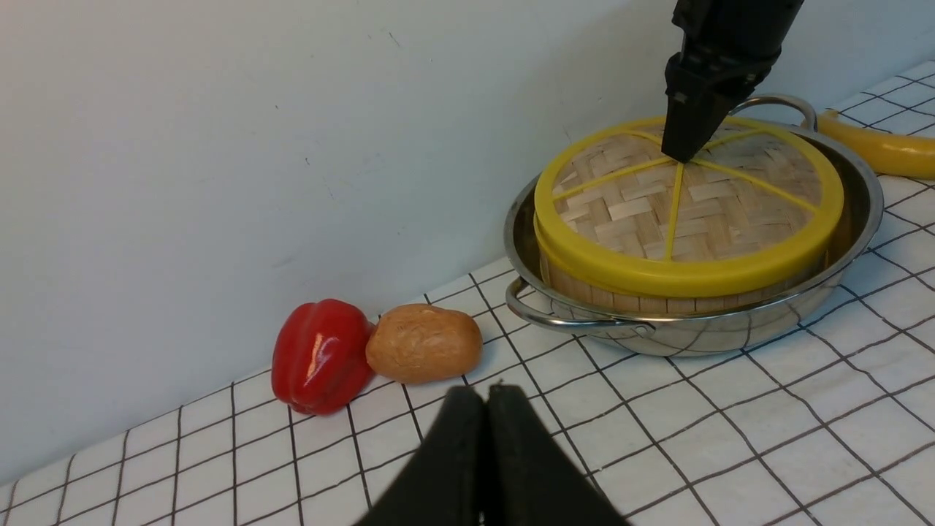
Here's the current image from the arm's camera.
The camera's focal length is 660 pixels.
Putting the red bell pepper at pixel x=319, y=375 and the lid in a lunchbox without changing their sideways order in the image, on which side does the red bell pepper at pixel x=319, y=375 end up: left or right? left
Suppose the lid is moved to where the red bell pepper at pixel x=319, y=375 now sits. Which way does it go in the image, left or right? left
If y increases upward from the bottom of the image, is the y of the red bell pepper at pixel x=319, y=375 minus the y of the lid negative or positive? negative
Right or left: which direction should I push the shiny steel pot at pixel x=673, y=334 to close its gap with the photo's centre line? left
